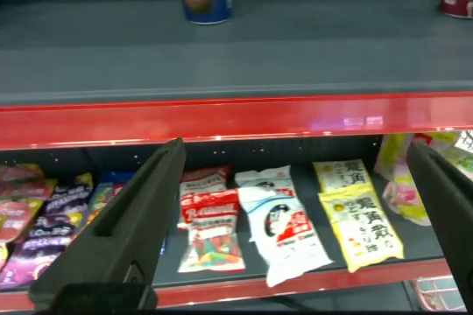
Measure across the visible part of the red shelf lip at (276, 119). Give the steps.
Actual size ≈ 3.8 cm
Endpoints: (275, 97), (277, 137)
Size in pixels = √((277 - 275)² + (137 - 97)²) = 40 px
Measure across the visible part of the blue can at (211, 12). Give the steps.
Actual size ≈ 6.0 cm
Endpoints: (185, 12), (230, 12)
Size in pixels = 230 - 185 = 45 px
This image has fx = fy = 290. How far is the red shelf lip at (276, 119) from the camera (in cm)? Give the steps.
Depth = focal length · actual size / size in pixels = 290 · 3.8 / 40 = 27.6 cm
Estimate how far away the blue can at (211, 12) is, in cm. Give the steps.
Depth = focal length · actual size / size in pixels = 290 · 6.0 / 45 = 38.7 cm
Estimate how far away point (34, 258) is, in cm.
54.8
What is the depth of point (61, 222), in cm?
60.6
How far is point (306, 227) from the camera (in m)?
0.57
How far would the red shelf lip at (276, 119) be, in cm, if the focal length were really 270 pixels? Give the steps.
Depth = focal length · actual size / size in pixels = 270 · 3.8 / 40 = 25.6 cm
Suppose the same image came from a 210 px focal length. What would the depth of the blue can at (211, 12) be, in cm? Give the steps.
Depth = focal length · actual size / size in pixels = 210 · 6.0 / 45 = 28.0 cm
